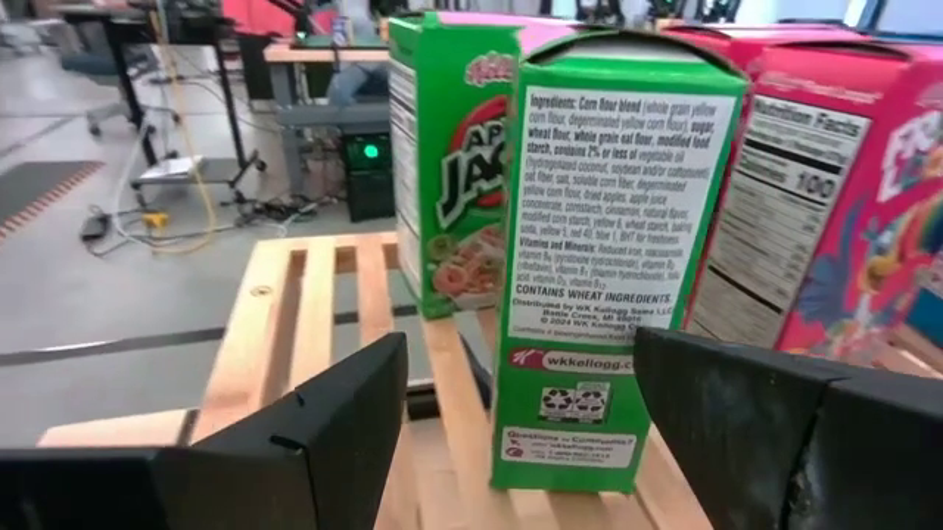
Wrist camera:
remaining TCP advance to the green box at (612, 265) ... 0.3 in
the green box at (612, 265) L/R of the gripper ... right
